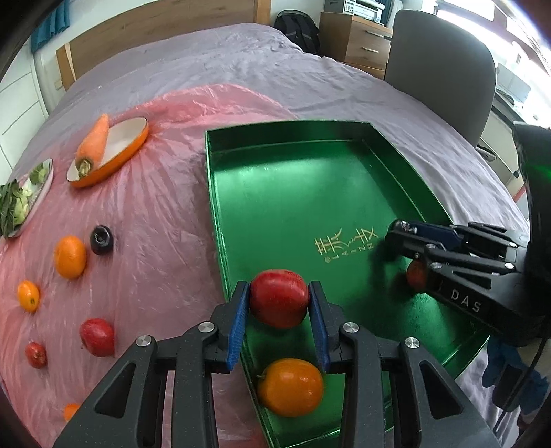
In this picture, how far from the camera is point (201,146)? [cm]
Roughly 22.7 cm from the viewpoint.
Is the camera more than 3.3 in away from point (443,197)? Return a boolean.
true
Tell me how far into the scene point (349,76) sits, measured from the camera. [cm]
47.4 cm.
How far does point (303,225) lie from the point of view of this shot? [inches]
It's about 7.2 in away.
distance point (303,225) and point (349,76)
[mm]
Around 575 mm.
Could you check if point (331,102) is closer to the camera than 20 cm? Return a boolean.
false
